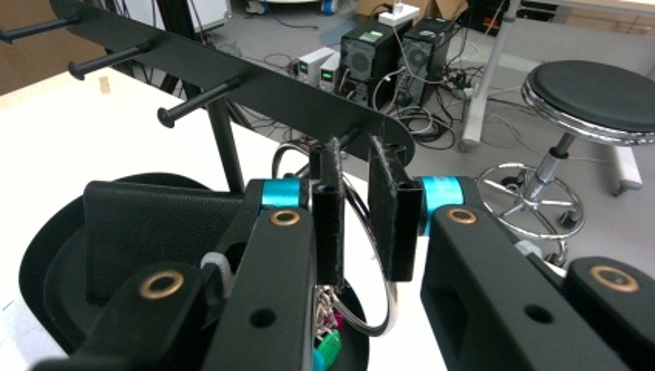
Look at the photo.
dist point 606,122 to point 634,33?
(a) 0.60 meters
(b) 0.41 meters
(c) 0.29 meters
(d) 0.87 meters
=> d
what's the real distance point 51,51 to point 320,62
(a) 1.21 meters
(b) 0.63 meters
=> a
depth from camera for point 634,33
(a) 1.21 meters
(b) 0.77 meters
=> a
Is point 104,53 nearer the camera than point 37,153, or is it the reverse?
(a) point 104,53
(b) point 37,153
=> b
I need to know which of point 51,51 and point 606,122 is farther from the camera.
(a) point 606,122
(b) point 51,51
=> b
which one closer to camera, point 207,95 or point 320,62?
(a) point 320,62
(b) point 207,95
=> b
